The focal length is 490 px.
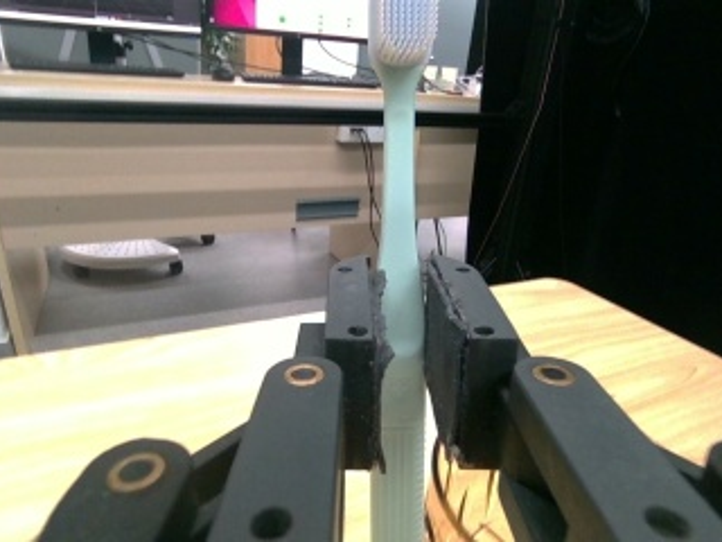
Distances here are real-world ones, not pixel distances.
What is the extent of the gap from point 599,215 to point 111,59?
65.40 inches

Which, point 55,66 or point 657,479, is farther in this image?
point 55,66

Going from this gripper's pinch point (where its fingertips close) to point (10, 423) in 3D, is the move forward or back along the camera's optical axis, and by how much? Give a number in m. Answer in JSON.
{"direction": "forward", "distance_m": 0.165}

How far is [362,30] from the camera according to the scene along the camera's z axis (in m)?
1.772

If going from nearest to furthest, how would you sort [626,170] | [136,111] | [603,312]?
[603,312]
[136,111]
[626,170]

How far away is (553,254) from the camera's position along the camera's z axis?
61.49 inches

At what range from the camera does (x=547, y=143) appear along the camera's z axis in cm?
140.1

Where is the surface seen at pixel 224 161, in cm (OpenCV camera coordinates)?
(-39.7, -31.8, 141.4)

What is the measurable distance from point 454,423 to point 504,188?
1476 mm

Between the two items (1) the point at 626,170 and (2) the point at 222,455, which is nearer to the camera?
(2) the point at 222,455

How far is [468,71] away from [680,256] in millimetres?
1249

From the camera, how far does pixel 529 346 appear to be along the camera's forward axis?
0.407 meters

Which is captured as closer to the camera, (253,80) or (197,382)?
(197,382)

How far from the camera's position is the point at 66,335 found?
1534 millimetres

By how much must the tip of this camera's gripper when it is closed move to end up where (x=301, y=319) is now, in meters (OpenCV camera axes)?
(-0.059, 0.034, 0.307)

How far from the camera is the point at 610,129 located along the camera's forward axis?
1372mm

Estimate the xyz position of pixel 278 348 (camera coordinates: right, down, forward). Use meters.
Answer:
(-0.064, 0.060, 0.376)

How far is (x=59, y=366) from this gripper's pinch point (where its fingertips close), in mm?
313

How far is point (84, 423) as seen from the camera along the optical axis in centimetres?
28.4

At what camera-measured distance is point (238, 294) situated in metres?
1.891

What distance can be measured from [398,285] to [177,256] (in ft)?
6.727

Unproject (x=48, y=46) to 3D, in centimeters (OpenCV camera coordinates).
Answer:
(-109.3, -78.5, 167.4)

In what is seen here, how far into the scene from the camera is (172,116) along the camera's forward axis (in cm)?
101.1

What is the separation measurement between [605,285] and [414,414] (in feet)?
4.917

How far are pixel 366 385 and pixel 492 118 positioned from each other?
4.495 feet

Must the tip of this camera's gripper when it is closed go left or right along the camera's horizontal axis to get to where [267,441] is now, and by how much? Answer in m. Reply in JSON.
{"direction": "left", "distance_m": 0.018}

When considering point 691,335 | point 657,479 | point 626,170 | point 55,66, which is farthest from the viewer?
point 55,66
